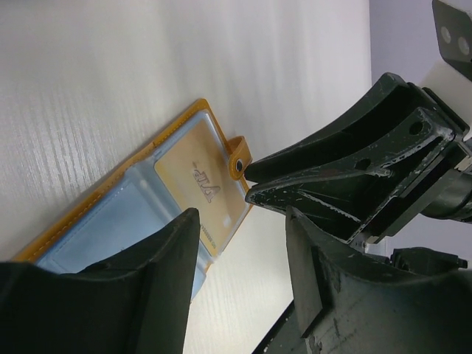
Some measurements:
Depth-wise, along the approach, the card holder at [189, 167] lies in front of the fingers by 4.5 cm.
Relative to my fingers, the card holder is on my left.
